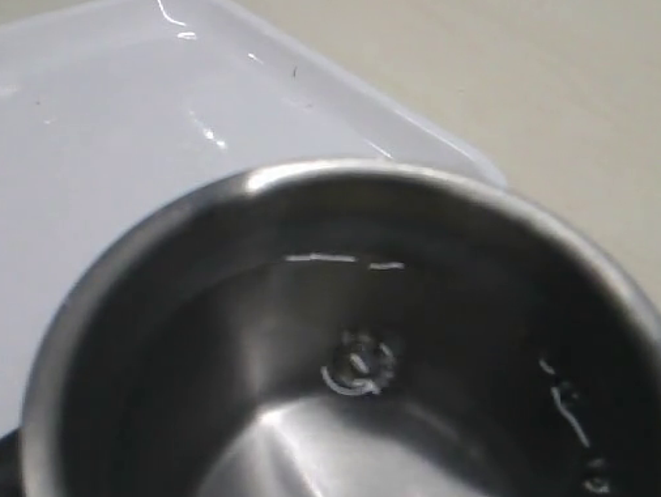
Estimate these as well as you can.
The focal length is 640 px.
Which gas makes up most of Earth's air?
Nitrogen makes up most of Earth's air.
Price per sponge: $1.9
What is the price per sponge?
$1.9 per sponge
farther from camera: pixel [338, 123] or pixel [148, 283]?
pixel [338, 123]
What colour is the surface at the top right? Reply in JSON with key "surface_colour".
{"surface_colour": "beige"}
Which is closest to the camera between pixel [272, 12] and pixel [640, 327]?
pixel [640, 327]
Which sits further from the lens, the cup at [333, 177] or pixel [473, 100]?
pixel [473, 100]
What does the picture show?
A shiny metal cup or pot seen from above, with a white tray behind it on a beige surface.
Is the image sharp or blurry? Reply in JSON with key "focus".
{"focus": "blurry"}
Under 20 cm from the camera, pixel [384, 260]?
yes
